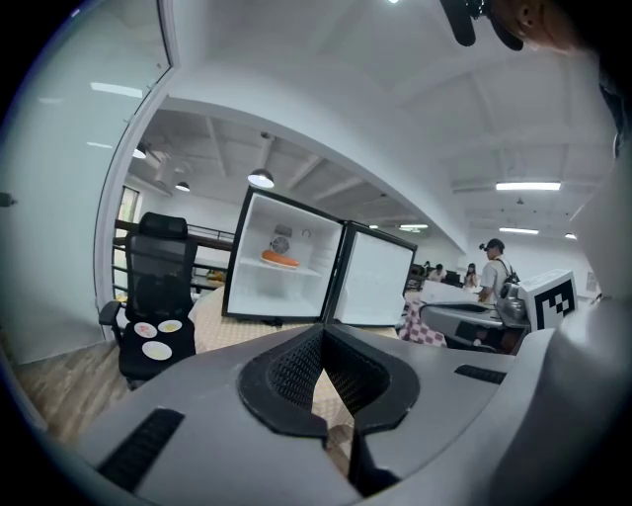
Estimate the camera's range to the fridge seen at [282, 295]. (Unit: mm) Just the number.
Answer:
735
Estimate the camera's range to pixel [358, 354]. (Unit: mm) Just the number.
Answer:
69
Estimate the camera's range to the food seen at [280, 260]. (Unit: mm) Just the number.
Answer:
601
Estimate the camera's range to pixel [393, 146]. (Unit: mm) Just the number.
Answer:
1852
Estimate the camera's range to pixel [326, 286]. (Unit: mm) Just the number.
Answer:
632
